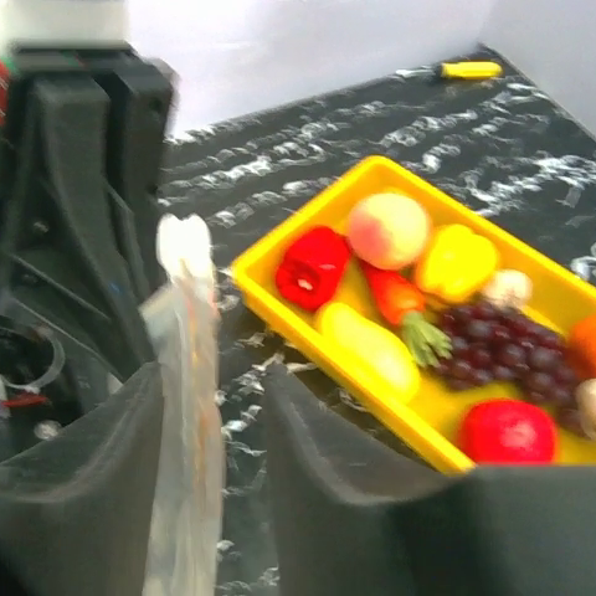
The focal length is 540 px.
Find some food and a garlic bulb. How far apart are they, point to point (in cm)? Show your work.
Food: pixel (386, 229), depth ≈ 51.8 cm
Garlic bulb: pixel (508, 291), depth ≈ 54.8 cm
Offset across the image ≈ 14.7 cm
Depth offset = 54.8 - 51.8 = 3.0 cm
Total distance = sqrt(offset across the image^2 + depth offset^2) = sqrt(14.7^2 + 3.0^2) = 15.0 cm
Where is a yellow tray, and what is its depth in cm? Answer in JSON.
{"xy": [563, 311], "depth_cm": 54.9}
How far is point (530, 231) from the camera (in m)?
0.642
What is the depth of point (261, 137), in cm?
73.6
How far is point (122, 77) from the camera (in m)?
0.186
